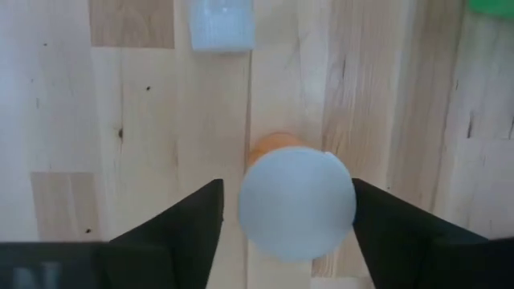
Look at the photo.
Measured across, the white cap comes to 1.6 inches.
